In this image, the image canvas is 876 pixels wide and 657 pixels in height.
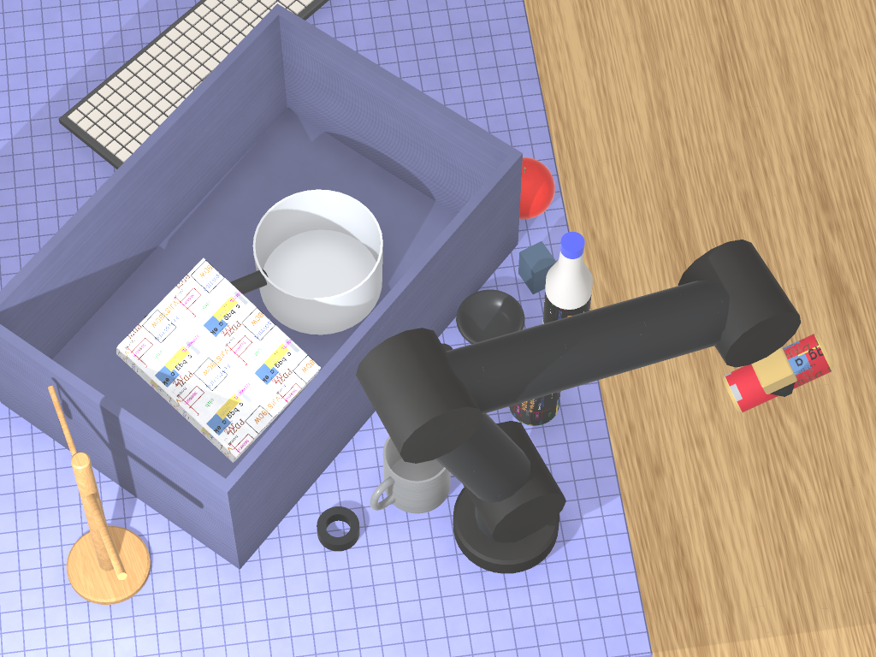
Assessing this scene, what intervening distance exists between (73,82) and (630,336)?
1.07 metres

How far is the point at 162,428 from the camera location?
10.747 ft

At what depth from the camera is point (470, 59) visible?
357.3cm

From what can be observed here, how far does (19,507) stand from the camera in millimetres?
3222

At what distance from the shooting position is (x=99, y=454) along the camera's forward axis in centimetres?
319.4

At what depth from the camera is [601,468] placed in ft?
10.66

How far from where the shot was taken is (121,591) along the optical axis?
3149 mm

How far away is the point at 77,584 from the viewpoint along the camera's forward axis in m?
3.15

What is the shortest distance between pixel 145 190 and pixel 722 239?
1.39 meters

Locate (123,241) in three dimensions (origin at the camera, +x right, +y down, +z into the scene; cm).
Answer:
(-41.2, -11.4, 331.5)

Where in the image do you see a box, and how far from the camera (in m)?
(217,359), 3.158 m

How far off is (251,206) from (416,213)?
0.736 ft

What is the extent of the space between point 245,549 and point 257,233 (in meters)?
0.43

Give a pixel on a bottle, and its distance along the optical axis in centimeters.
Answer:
(568,281), 319.6 centimeters

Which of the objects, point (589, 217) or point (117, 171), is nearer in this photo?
point (117, 171)

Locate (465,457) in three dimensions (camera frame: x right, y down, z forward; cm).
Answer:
(3.2, 14.7, 288.5)

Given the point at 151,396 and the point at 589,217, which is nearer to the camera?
the point at 151,396

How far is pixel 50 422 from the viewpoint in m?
3.23

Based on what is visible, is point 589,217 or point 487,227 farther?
point 589,217
